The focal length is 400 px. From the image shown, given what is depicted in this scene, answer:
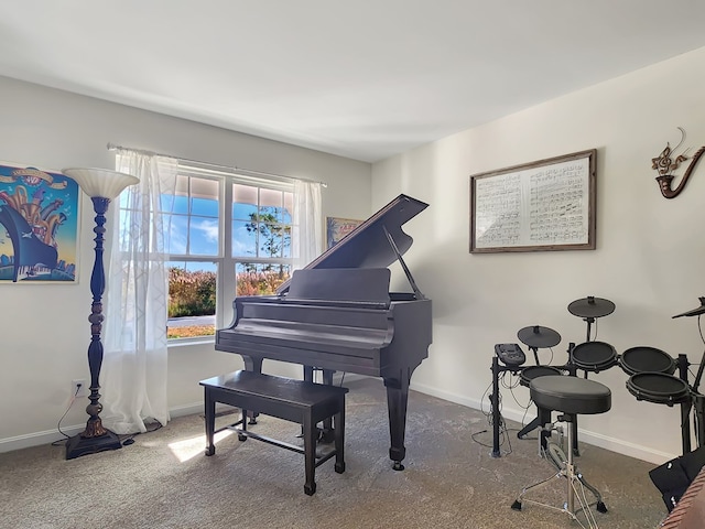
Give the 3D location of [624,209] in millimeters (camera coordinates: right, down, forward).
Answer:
(1918, -385, 2811)

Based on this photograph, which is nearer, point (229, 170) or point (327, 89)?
point (327, 89)

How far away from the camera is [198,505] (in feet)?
6.98

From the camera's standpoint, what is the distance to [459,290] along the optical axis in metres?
3.90

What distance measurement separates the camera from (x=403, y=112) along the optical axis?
137 inches

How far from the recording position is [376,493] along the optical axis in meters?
2.25

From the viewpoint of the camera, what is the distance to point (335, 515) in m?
2.04

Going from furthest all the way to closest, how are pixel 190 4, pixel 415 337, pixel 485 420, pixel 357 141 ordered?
1. pixel 357 141
2. pixel 485 420
3. pixel 415 337
4. pixel 190 4

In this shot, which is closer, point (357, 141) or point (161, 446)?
point (161, 446)

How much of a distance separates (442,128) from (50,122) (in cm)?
325

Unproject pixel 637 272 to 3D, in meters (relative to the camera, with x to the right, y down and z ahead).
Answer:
(1.96, 0.06, 2.74)

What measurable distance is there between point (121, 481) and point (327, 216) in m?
3.07

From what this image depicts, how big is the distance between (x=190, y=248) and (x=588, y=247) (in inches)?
131

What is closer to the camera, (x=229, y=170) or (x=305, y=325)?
(x=305, y=325)

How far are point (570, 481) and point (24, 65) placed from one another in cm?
411

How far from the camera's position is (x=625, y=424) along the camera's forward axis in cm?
276

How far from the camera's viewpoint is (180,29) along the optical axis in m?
2.28

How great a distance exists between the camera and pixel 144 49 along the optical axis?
2.47m

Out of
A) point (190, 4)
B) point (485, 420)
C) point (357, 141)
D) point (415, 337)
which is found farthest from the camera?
point (357, 141)

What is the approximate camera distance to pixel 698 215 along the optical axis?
97.4 inches

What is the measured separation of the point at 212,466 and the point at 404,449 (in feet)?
4.11

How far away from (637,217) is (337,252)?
212 cm

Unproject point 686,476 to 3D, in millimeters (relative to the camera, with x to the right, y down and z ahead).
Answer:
(1471, 933, 1751)
